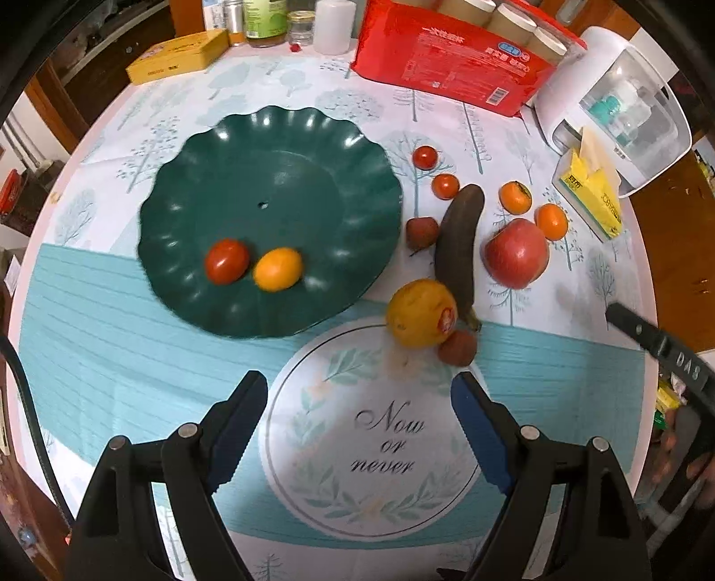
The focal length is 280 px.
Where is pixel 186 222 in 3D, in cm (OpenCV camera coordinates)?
(-15.5, -7.4, 21.0)

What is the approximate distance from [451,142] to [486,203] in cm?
9.4

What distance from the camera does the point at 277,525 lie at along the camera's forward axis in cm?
17.0

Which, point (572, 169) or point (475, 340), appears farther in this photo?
point (572, 169)

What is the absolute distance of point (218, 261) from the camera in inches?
7.24

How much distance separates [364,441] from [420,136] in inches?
12.95

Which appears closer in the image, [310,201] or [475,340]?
[475,340]

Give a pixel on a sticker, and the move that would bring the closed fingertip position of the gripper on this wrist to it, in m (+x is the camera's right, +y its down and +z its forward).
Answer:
[447,319], offset (0.063, -0.023, 0.050)

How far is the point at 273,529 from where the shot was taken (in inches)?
6.62

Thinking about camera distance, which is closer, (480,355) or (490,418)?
(490,418)

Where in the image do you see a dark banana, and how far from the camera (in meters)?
(457, 241), 0.219 meters

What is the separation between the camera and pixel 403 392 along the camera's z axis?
213mm

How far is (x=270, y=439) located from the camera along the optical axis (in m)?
0.189

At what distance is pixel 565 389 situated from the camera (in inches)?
9.29

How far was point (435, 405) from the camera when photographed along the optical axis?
214 millimetres

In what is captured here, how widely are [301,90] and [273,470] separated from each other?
0.424 meters

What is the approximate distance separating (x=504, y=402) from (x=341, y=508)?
177 millimetres

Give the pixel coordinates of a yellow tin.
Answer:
[178, 56]

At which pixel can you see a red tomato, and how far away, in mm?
(226,260), 185 mm

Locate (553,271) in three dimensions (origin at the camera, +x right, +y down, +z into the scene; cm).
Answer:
(23.8, -3.9, 26.7)

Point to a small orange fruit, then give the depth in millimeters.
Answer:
(277, 269), 188 millimeters

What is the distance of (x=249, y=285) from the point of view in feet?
0.678

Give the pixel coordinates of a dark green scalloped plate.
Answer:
(272, 151)
